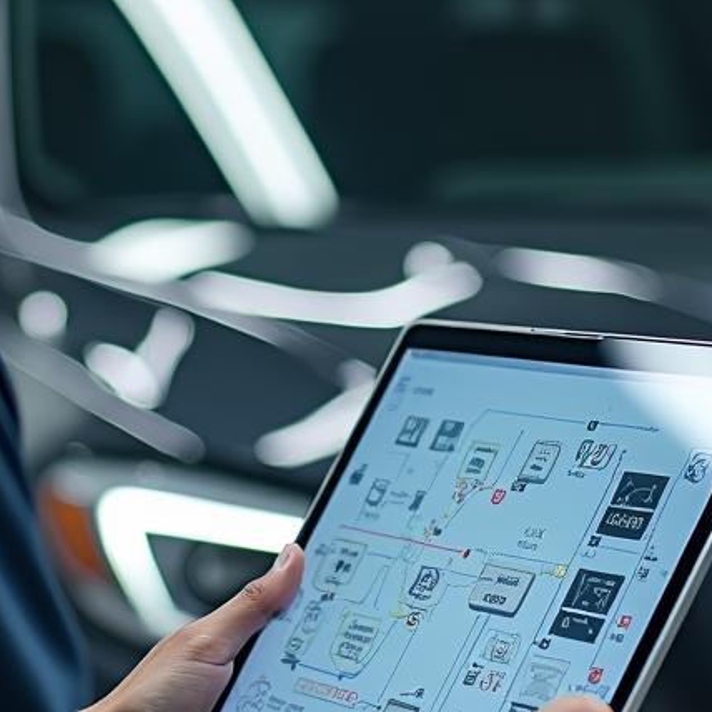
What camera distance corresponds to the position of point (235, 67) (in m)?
3.52

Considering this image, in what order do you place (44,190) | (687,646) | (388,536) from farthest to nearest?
1. (44,190)
2. (687,646)
3. (388,536)

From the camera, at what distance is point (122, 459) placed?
2679mm

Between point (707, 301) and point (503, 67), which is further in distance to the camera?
point (503, 67)

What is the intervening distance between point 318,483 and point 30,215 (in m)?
0.97

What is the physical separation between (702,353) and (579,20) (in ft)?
8.17

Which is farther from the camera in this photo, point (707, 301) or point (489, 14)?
point (489, 14)

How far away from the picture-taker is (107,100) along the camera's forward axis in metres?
3.50

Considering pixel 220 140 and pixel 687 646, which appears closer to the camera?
pixel 687 646

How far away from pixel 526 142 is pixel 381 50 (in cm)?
25

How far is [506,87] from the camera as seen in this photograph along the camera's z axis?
3.81 meters

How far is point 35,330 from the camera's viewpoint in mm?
2995

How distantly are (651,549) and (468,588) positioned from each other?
0.12 meters

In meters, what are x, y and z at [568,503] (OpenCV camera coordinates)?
(0.12, 0.08, 1.46)

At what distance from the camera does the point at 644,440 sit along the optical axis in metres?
1.47

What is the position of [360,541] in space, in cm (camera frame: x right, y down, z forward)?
(0, 11, 154)

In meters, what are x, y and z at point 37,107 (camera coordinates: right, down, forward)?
(-0.44, -0.34, 3.51)

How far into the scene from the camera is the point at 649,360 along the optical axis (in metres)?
1.54

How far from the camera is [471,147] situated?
3.67m

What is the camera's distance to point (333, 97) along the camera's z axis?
361 centimetres

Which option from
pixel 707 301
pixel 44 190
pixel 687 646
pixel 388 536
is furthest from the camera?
pixel 44 190

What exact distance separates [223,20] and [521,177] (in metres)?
0.47

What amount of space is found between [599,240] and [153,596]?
2.89ft
